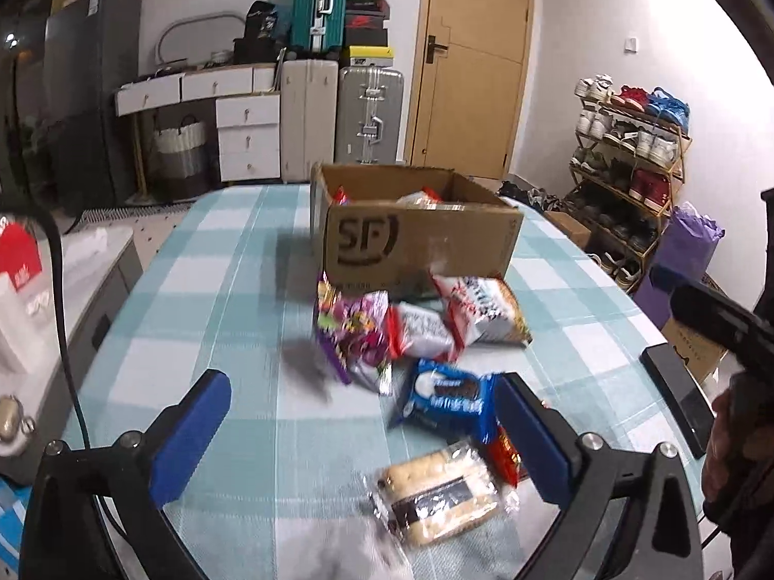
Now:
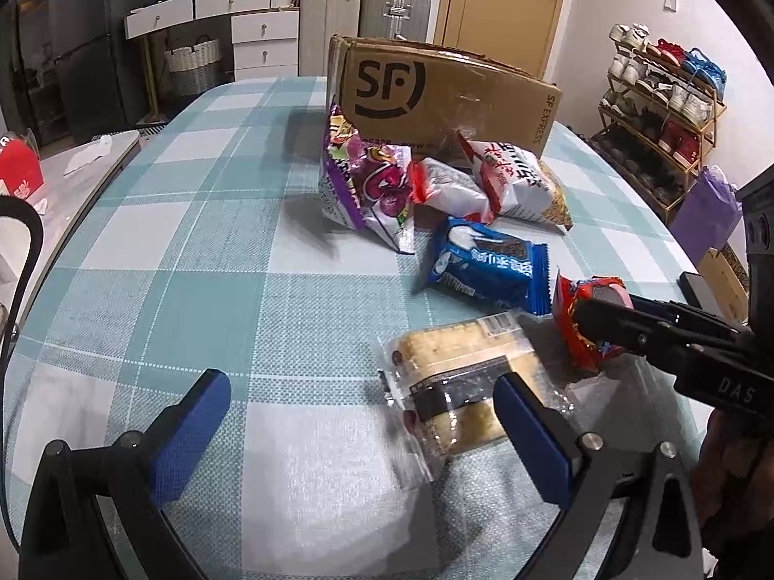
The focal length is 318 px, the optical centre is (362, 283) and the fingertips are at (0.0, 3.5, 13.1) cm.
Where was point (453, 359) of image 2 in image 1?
[422, 482]
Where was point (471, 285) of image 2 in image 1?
[434, 421]
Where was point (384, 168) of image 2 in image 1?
[364, 335]
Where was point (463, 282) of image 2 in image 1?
[427, 418]
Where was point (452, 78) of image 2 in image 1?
[422, 224]
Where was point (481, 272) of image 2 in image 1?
[439, 414]
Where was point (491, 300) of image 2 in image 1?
[451, 429]
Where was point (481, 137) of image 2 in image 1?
[449, 271]
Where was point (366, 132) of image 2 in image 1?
[348, 279]
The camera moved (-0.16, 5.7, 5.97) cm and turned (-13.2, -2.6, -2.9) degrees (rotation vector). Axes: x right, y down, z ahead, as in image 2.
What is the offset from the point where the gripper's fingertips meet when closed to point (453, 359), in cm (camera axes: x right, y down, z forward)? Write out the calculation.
Same point in image 1: (422, 482)
Lens distortion: too large to triangulate
Depth ≈ 14.5 cm
Right of the camera ≈ 4.3 cm
Down from the camera ≈ 3.6 cm
From the fingertips = (right, down, depth) − fingertips = (4.3, 3.6, 14.5) − (0.0, 3.5, 13.1) = (4.3, 0.1, 1.4) cm
Between the fingers? maybe
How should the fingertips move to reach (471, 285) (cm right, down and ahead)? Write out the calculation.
Same point in image 1: (434, 421)
Lens distortion: too large to triangulate
Depth ≈ 19.1 cm
Right of the camera ≈ 6.8 cm
Down from the camera ≈ 0.1 cm
From the fingertips = (right, down, depth) − fingertips = (6.8, 0.1, 19.1) − (0.0, 3.5, 13.1) = (6.8, -3.4, 6.0) cm
Between the fingers? no
